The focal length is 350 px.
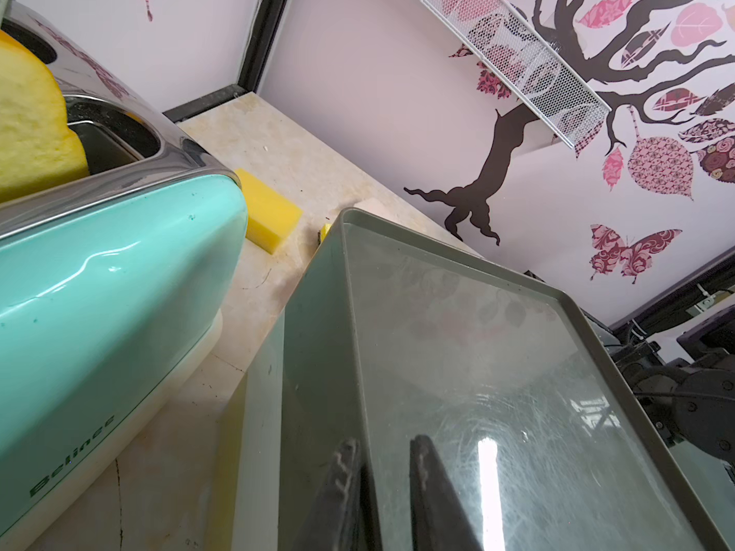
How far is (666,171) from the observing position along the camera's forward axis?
2.117 ft

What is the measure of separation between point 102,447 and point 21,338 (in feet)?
0.460

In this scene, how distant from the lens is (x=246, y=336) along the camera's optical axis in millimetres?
340

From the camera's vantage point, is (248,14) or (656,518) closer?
(656,518)

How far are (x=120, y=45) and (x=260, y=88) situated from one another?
0.367 metres

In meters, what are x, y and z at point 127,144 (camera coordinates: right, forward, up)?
(-0.116, 0.171, 0.060)

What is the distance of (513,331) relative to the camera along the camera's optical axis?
8.16 inches

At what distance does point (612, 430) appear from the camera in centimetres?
20.5

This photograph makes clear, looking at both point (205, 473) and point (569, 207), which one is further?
point (569, 207)

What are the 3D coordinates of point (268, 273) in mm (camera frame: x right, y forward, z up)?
(-113, 404, 3)

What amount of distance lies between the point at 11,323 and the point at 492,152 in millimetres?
745

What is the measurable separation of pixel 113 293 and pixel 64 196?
0.035m

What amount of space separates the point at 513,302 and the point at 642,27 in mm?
617

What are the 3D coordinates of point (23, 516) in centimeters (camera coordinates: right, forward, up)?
(-16.4, 17.4, -10.7)

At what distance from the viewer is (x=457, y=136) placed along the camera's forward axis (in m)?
0.702

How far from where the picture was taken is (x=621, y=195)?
690mm

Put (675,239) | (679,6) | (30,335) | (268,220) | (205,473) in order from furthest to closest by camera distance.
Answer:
(675,239), (679,6), (268,220), (205,473), (30,335)

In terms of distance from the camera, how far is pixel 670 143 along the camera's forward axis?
0.619 metres

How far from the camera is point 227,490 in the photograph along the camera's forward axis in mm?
225

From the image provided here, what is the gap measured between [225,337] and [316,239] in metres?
0.193

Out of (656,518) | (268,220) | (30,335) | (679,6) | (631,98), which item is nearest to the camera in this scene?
(30,335)

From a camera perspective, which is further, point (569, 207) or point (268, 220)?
point (569, 207)

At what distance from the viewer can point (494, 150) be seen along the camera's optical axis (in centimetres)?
70.0
